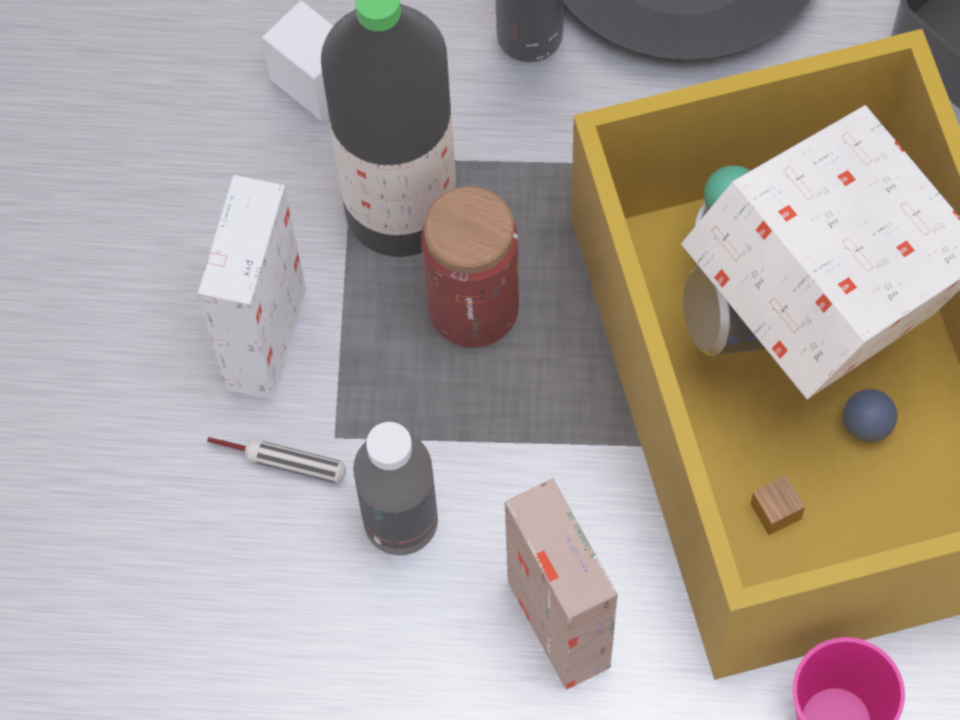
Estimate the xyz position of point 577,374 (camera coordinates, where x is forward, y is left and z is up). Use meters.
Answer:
(1.912, -0.073, -0.011)

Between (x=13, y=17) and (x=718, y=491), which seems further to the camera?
(x=13, y=17)

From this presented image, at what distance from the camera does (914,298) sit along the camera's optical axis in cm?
169.2

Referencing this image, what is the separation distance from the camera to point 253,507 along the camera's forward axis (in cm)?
187.7

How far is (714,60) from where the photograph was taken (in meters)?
2.01

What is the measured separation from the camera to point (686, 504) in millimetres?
1738

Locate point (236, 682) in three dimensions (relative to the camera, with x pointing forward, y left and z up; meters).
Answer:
(1.827, 0.175, -0.232)

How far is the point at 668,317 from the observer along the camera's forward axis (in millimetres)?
1925

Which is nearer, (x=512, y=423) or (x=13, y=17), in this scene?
(x=512, y=423)

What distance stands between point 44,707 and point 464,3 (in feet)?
2.13

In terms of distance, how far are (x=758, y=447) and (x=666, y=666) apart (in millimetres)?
181

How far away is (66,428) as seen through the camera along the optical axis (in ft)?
6.25

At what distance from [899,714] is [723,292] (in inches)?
12.21

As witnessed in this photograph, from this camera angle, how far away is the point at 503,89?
2.01 m

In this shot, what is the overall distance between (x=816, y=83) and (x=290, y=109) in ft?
1.41

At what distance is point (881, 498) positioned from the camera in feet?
6.12

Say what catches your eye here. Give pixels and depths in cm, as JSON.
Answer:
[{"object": "screwdriver", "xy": [289, 459], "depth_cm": 187.4}]
